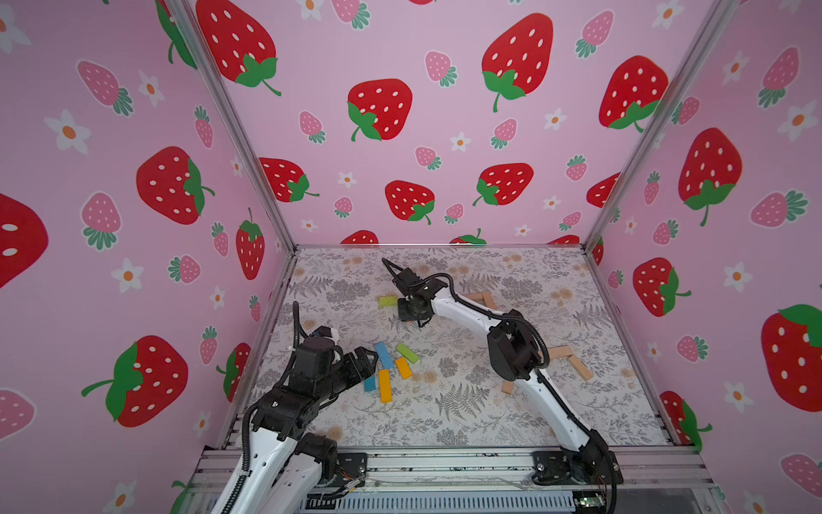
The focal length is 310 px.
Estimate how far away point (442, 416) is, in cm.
83.6
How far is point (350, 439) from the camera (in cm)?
79.8
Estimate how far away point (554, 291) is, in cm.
110.1
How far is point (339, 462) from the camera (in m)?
0.756
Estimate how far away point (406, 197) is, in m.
1.106
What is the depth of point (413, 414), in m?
0.839
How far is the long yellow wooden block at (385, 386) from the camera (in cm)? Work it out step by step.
Actual size ≈ 8.7 cm
Opposite edges: (385, 370), (385, 402)
Apparent size = 402 - 370 = 32 px
Depth = focal length * actual size / apparent size = 310 * 8.7 / 32 = 84.3 cm
